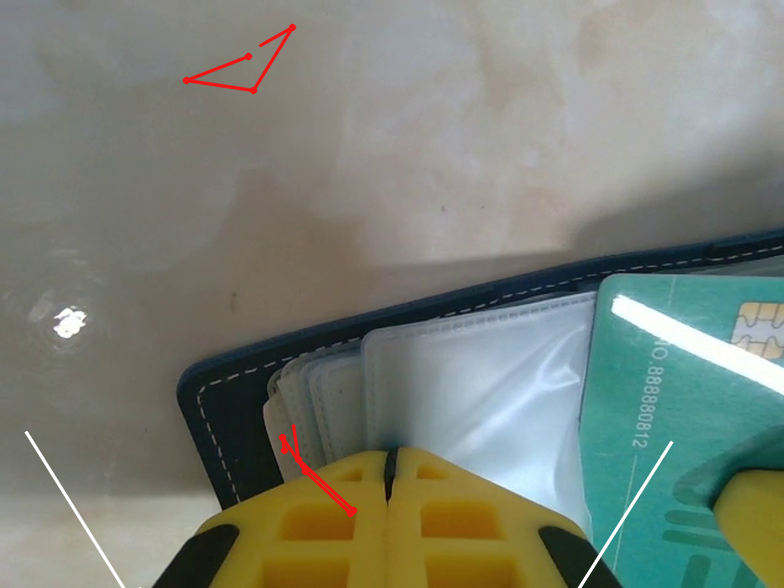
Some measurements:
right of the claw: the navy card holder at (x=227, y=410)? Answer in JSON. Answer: {"answer": false}
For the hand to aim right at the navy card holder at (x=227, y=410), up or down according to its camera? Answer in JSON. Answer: {"answer": "up"}
